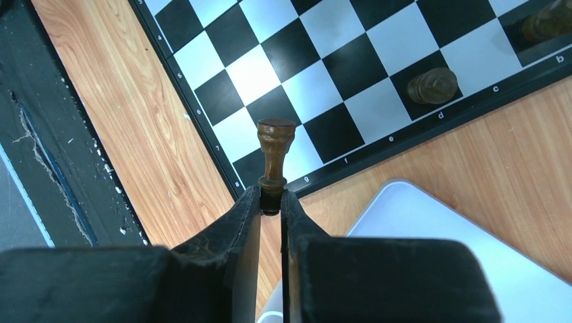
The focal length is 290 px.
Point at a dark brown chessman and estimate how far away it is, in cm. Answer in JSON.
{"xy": [432, 89], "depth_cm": 13.1}
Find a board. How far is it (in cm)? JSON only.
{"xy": [312, 62], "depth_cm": 19.2}
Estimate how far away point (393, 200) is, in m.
0.207
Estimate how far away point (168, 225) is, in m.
0.272
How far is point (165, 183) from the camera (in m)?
0.265
